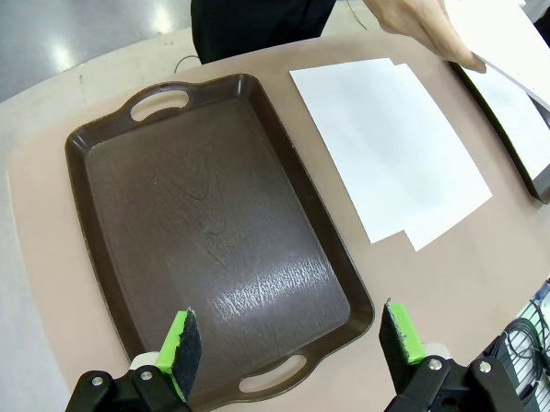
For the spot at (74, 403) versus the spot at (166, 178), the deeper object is the spot at (166, 178).
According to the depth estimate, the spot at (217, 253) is 39.5cm from the camera.
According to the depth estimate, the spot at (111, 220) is 38.5cm from the camera.
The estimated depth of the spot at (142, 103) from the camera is 42.9cm.
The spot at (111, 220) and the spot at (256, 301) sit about 20.6cm from each other.
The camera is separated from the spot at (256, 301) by 38.4cm.
